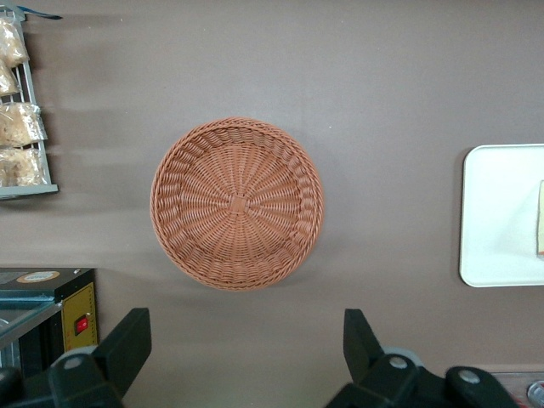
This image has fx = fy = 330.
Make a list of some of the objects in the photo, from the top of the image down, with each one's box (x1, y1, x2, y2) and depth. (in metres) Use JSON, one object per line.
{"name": "gray wire basket", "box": [0, 0, 59, 200], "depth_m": 0.566}
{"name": "plastic wrapped bread", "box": [0, 103, 45, 147], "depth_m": 0.546}
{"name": "round wicker basket", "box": [150, 117, 324, 291], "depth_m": 0.598}
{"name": "white rectangular tray", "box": [460, 144, 544, 287], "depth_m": 0.603}
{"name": "plastic wrapped bread", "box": [0, 149, 47, 187], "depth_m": 0.553}
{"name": "black yellow toaster oven", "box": [0, 268, 99, 377], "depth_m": 0.489}

